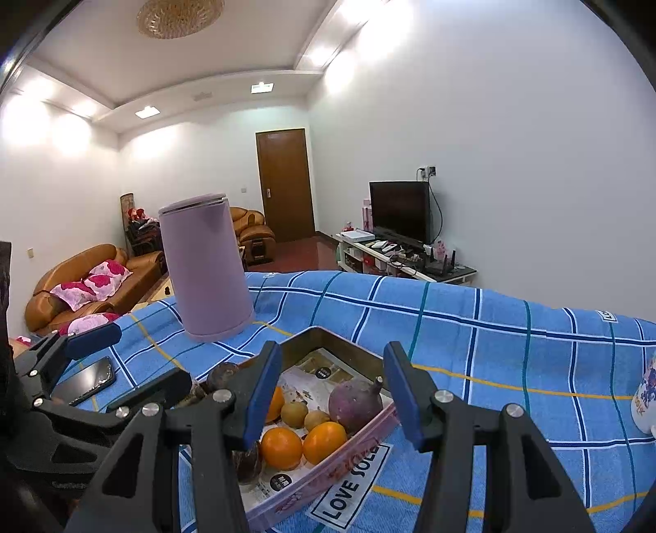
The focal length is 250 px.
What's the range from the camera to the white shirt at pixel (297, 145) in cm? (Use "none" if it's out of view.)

none

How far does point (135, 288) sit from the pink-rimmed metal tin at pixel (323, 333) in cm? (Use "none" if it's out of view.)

254.9

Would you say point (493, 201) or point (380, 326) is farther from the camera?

point (493, 201)

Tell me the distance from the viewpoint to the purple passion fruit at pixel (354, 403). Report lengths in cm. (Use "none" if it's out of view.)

19.5

